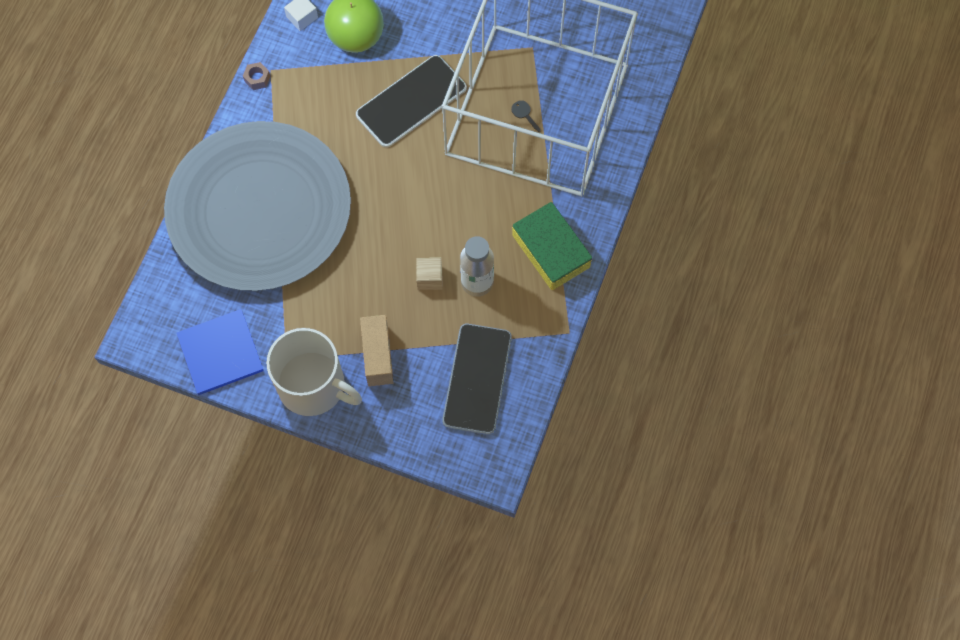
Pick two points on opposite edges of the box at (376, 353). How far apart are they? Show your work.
Physical size ~ 8.8 cm
Opposite edges: (373, 316), (380, 384)
Apparent size = sqrt((380 - 373)**2 + (384 - 316)**2) = 68 px
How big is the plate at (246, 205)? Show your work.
Physical size ~ 24.8 cm
Opposite edges: (164, 205), (349, 205)
Apparent size = 349 - 164 = 185 px
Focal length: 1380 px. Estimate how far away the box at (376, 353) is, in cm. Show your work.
Distance from the camera = focal length * physical size / apparent size = 1380 * 8.8 / 68 = 178.6 cm
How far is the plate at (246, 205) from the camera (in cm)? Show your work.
Distance from the camera = focal length * physical size / apparent size = 1380 * 24.8 / 185 = 185.0 cm
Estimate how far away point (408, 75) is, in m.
1.930
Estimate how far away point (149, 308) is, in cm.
182.1
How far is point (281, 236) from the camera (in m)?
1.851
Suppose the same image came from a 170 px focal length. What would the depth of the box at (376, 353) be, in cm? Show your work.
Distance from the camera = focal length * physical size / apparent size = 170 * 8.8 / 68 = 22.0 cm
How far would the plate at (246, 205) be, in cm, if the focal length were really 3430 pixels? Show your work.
Distance from the camera = focal length * physical size / apparent size = 3430 * 24.8 / 185 = 459.8 cm
